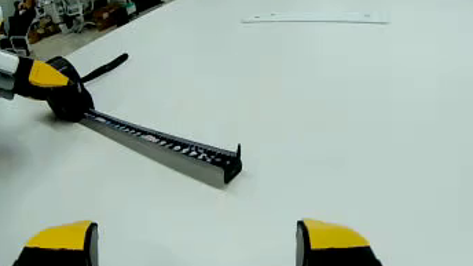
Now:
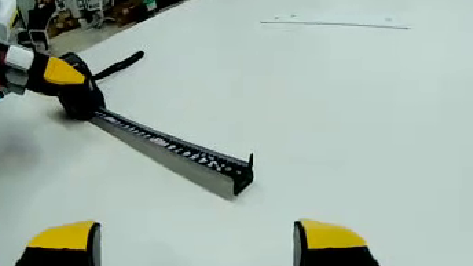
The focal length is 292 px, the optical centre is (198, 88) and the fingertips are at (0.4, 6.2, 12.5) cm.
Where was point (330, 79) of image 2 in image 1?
[313, 74]
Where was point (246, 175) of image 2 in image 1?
[235, 165]
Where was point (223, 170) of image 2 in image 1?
[213, 161]
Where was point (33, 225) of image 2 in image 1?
[29, 225]
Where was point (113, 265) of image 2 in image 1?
[111, 264]
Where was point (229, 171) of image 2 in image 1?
[219, 161]
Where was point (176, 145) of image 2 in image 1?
[166, 140]
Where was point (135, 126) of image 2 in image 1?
[125, 125]
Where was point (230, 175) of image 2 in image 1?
[220, 166]
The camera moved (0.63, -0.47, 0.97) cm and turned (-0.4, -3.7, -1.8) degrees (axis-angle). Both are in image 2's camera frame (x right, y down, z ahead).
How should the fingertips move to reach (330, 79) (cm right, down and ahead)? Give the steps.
In image 1: (313, 74)
Lens distortion: too large to triangulate
Depth by eye ≈ 31.4 cm
Right of the camera ≈ 15.4 cm
Down from the camera ≈ -1.1 cm
From the fingertips = (right, down, depth) - fingertips = (15.4, -1.1, 31.4) - (0.4, 6.2, 12.5) = (15.0, -7.3, 18.9) cm
Between the fingers? no
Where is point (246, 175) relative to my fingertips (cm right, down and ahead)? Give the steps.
In image 1: (235, 165)
Lens distortion: small
Corrected for the turn = (235, 165) rotated by (0.4, 3.7, 1.8) degrees = (252, 165)
Disparity in y = 165 - 175 = -10 px
Pixels from centre = 165 - 88 = 77 px
Depth = (focal length · move down - pixels from centre · move ahead) / disparity = (292 · (-0.47) - 77 · 0.97) / (-10) = (-137.24 - 74.69) / (-10) = -211.93 / (-10) = 21.2 cm
Right of the camera ≈ 3.7 cm
Down from the camera ≈ 6.6 cm
From the fingertips = (right, down, depth) - fingertips = (3.7, 6.6, 21.2) - (0.4, 6.2, 12.5) = (3.3, 0.4, 8.7) cm
Between the fingers? no
